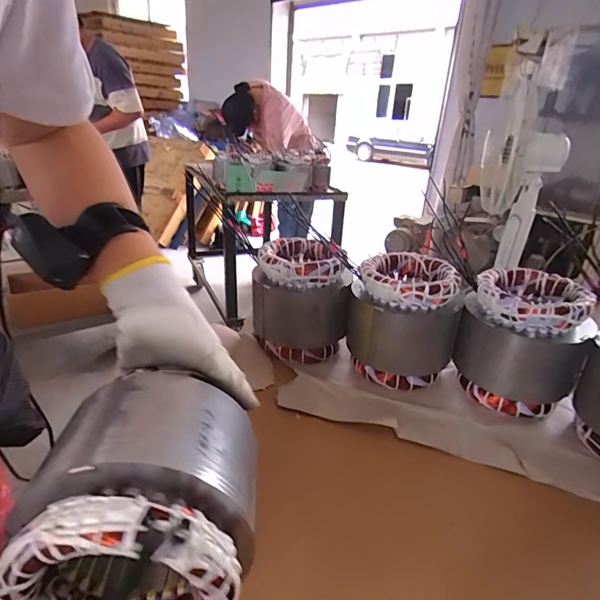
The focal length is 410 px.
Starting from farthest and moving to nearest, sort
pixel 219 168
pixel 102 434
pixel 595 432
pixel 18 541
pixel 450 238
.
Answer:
pixel 450 238 > pixel 219 168 > pixel 595 432 > pixel 102 434 > pixel 18 541

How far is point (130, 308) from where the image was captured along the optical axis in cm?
33.2

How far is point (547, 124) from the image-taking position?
2165 millimetres

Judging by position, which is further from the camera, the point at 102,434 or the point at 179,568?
the point at 102,434

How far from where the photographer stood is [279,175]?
6.187 feet

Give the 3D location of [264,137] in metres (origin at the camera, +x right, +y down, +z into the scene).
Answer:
(-0.204, -0.937, 2.366)

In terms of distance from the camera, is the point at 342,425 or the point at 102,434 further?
the point at 342,425

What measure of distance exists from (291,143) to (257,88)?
1.289 feet

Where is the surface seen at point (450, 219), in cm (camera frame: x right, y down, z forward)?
(99.4, -53.2, 270.1)

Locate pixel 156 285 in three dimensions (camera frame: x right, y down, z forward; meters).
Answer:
(-0.118, -0.012, 0.339)

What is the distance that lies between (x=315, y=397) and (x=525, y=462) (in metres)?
0.253

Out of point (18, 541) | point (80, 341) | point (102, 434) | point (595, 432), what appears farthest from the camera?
point (80, 341)

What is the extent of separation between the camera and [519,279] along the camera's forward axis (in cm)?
58.0

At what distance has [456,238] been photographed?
2626 millimetres

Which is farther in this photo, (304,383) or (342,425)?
(304,383)

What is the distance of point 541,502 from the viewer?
415 millimetres

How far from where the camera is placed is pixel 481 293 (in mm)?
524

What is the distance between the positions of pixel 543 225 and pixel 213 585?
112.17 inches

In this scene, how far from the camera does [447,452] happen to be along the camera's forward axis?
474 mm

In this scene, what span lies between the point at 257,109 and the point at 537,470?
240.3cm

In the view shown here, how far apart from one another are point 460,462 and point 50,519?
15.77 inches

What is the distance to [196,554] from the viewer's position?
21.8 centimetres

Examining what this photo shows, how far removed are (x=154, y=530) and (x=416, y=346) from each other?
16.26 inches
